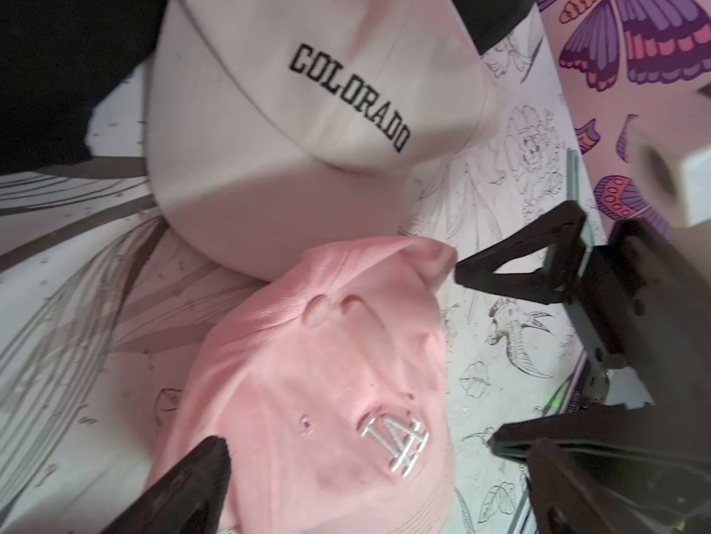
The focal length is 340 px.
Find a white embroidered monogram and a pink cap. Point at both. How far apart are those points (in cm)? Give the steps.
White embroidered monogram: at (405, 445), depth ≈ 20.1 cm
Pink cap: at (317, 381), depth ≈ 18.1 cm
Offset in the image plane ≈ 6.3 cm
Depth offset = 20.1 − 18.1 = 2.0 cm
Distance = √(offset in the image plane² + depth offset²) = √(6.3² + 2.0²) = 6.6 cm
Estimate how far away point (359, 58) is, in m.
0.18
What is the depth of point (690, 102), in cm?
11.0
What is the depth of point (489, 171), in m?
0.36
